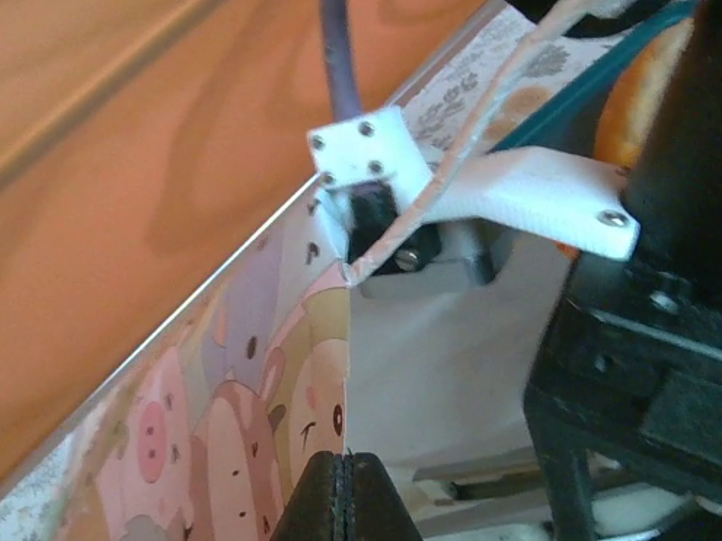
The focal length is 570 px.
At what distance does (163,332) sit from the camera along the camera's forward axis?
21.20 inches

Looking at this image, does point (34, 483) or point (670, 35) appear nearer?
point (670, 35)

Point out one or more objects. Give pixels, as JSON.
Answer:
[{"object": "paper bag", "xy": [434, 374]}]

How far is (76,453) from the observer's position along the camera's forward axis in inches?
17.74

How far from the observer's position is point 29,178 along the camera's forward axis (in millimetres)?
429

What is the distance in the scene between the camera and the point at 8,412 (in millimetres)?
477

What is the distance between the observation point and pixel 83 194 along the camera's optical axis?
1.510 feet

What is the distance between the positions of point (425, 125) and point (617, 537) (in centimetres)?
45.1

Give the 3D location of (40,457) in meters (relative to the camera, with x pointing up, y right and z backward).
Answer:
(-0.164, -0.282, -0.478)

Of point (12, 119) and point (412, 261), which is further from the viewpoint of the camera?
point (12, 119)

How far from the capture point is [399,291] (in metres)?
0.153

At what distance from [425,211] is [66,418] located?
1.638ft

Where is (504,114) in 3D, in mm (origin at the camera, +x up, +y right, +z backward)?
(141, 129, -521)

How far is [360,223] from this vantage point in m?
0.149

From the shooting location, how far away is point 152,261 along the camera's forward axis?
1.702ft

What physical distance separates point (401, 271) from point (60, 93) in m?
0.389

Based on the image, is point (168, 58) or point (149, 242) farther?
point (149, 242)

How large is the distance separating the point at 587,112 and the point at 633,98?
0.082 metres
